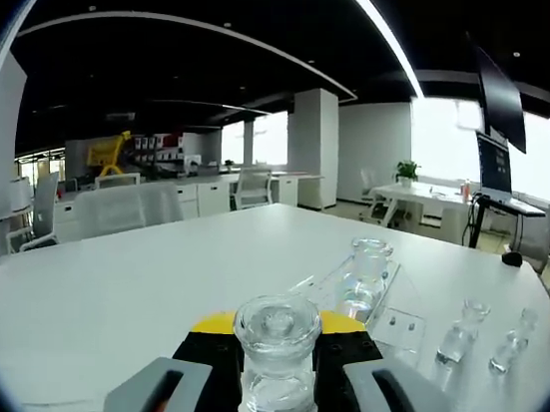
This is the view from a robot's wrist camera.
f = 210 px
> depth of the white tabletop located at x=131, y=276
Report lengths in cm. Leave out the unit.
34.7
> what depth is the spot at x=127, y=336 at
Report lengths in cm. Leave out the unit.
19.6
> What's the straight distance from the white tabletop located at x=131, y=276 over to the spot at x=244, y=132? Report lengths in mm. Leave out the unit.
5449
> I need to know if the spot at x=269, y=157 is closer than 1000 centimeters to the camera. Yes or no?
Yes.
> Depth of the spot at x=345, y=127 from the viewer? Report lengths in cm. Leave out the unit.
475.1
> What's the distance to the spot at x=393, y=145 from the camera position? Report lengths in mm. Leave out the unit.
4024
